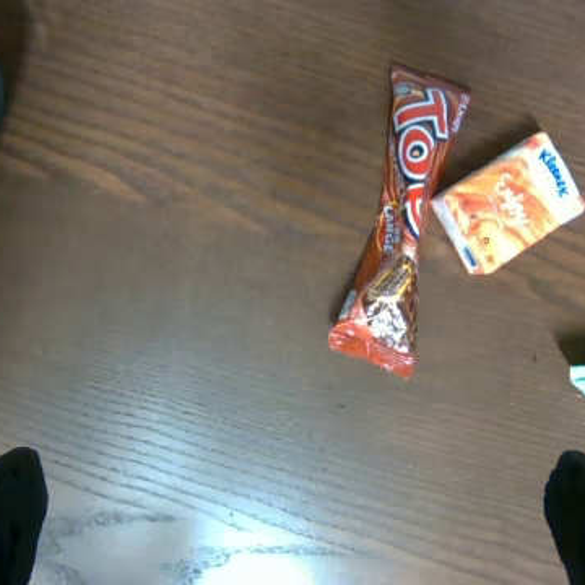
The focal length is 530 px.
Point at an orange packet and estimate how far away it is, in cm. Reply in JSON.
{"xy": [374, 330], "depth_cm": 30.1}
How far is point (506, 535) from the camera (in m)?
0.331
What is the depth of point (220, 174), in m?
0.320
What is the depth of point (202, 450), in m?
0.322
